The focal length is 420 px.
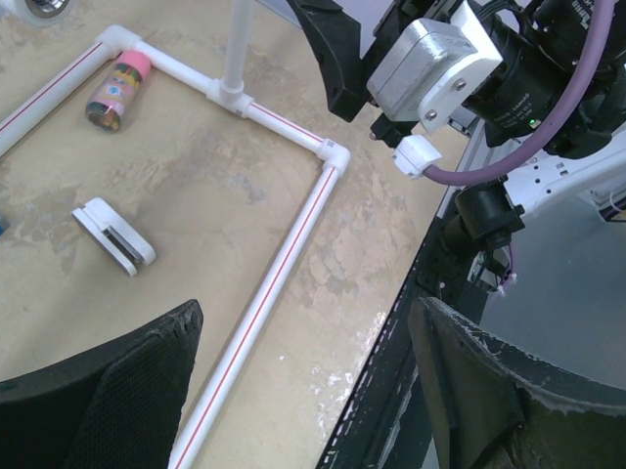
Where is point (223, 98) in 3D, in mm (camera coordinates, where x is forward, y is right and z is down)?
(639, -134, -205)

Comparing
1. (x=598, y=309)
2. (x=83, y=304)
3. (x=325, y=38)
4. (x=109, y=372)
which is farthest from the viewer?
(x=598, y=309)

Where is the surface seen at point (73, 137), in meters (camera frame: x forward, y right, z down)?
(0.574, -0.318, -0.129)

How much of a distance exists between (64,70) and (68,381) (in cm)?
64.7

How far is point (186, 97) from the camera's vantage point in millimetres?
647

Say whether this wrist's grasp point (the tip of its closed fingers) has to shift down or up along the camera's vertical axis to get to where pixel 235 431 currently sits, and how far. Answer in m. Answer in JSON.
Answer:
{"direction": "down", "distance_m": 0.194}

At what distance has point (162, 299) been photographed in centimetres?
51.2

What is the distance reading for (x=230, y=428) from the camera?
0.470 m

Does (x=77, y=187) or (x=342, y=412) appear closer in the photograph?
(x=342, y=412)

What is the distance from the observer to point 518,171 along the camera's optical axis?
0.515m

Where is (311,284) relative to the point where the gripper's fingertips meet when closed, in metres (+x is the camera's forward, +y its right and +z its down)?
(0.419, -0.002, 0.041)

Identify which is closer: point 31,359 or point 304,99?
point 31,359

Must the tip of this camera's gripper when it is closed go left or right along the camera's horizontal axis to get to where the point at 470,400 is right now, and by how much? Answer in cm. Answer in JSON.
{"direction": "right", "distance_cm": 3.8}

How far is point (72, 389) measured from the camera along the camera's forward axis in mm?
75

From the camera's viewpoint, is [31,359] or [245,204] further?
[245,204]

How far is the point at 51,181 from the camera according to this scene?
0.541 m

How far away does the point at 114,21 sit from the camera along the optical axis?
2.214 ft

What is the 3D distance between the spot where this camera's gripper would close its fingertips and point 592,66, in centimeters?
22.2

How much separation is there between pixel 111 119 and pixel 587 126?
0.542 meters

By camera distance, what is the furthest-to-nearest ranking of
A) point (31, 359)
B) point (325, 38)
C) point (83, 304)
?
point (83, 304) → point (31, 359) → point (325, 38)

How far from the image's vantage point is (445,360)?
0.392 ft

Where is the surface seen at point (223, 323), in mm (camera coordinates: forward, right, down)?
(517, -108, 109)

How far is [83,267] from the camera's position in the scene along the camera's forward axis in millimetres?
506

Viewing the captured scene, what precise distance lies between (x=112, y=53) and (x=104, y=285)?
14.05 inches

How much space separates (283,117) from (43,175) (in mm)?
329

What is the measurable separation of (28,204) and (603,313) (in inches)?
33.47

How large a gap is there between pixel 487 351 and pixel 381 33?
0.228m
